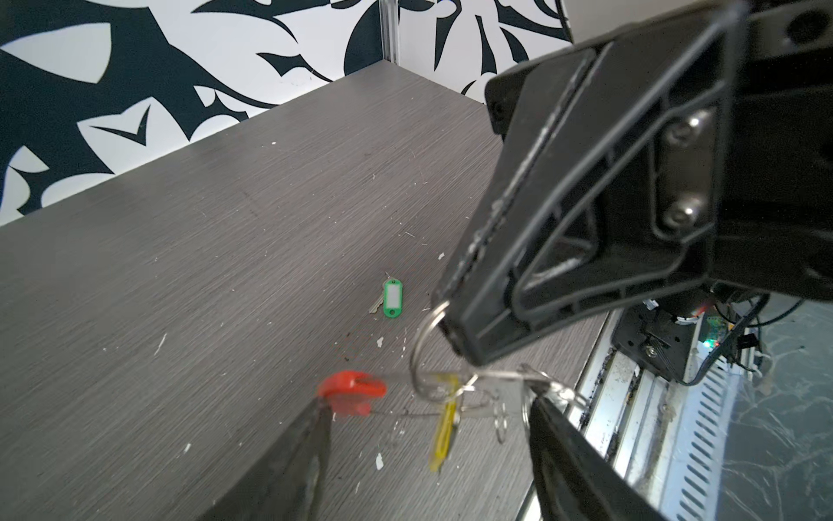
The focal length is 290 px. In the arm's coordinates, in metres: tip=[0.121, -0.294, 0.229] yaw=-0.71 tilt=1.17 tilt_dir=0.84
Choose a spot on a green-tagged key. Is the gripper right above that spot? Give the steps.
Green-tagged key: pixel (391, 294)
Where the gripper would land: (415, 478)
Offset right in the image ≈ -0.031 m
Offset up in the image ≈ 0.175 m
Image right, in the arm's axes = (cos(yaw), sin(yaw)) = (cos(-0.71), sin(-0.71)) = (0.758, -0.652)
Image up, in the arm's axes = (-sin(yaw), cos(yaw)) = (0.652, 0.758)
Move = offset right · image right + offset up · image up = -0.031 · (0.758, -0.652) + 0.175 · (0.652, 0.758) = (0.091, 0.153) m
New position = tip + move = (0.121, -0.294) + (0.091, 0.153) = (0.212, -0.141) m
Length of the move = √(0.091² + 0.153²) = 0.178 m
Lined up (within 0.02 m)? 0.178 ≥ 0.02, so no
